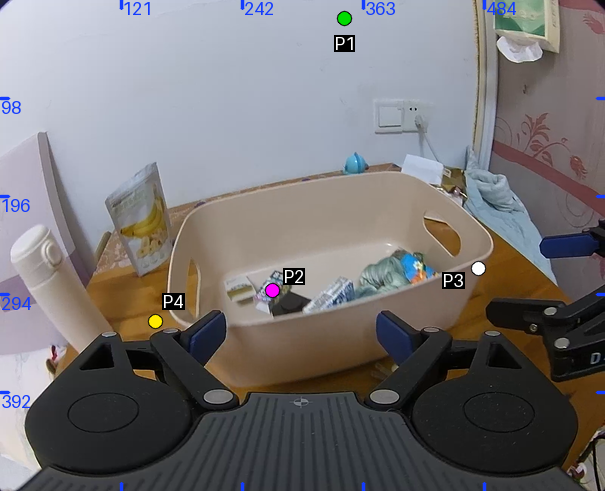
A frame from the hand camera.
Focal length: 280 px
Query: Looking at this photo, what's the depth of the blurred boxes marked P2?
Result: I'd say 32.9 centimetres.
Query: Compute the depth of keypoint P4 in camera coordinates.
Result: Estimated at 33.2 centimetres.
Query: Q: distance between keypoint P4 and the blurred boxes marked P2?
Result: My estimate is 16.8 centimetres.
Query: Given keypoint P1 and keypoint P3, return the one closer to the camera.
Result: Keypoint P3, it seems.
